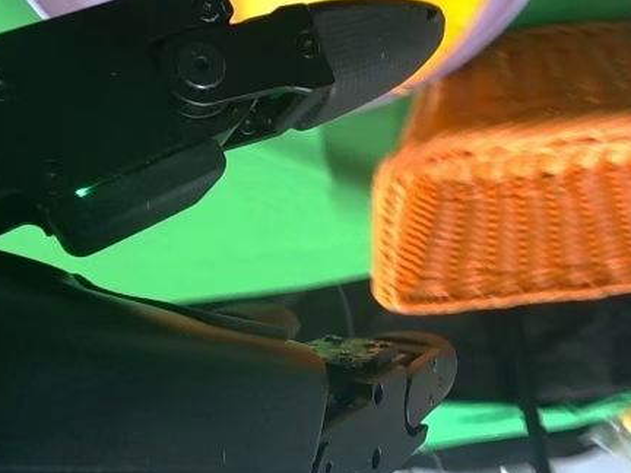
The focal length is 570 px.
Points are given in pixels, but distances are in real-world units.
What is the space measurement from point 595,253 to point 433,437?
2.203ft

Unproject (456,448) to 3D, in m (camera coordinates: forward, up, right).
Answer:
(1.091, -0.409, 0.272)

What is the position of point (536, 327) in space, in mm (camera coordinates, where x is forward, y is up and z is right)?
(829, -135, 328)

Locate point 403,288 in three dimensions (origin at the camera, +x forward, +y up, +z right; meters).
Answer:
(0.377, -0.034, 0.059)

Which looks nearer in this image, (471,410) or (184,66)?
(184,66)

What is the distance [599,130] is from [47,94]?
21.3 cm

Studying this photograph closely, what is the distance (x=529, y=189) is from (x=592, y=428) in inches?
30.86

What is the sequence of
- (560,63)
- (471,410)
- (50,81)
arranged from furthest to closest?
(471,410) → (560,63) → (50,81)

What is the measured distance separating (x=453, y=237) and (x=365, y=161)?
0.271 ft

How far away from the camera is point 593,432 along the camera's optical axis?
978 millimetres

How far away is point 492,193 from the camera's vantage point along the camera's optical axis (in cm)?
37.7

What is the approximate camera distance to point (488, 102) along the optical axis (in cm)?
25.1

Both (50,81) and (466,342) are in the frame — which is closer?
(50,81)

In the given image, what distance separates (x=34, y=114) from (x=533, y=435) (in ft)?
2.70

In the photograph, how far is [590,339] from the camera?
0.82 meters

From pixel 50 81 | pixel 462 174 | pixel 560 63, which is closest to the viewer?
pixel 50 81

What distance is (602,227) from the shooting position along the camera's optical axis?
0.38 metres

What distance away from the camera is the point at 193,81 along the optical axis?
0.08 metres

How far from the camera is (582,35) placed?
0.893 feet

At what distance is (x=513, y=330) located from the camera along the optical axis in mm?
830

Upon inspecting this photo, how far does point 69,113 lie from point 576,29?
0.28 metres

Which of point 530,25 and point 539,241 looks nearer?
point 530,25

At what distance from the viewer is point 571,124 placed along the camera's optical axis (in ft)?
0.74
